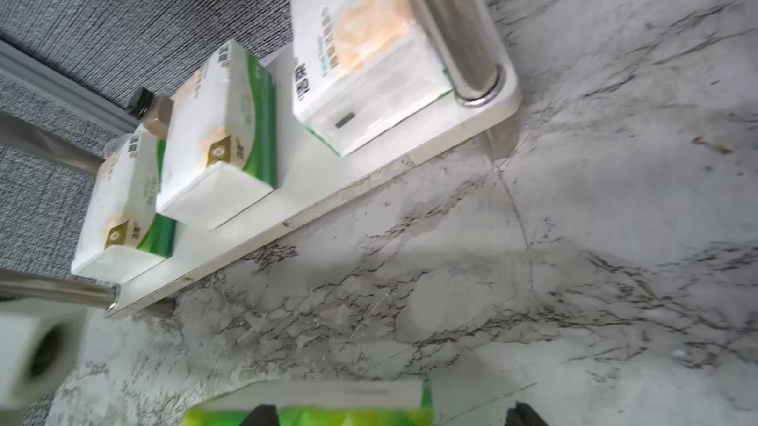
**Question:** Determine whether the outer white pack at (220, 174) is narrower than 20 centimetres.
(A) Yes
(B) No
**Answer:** A

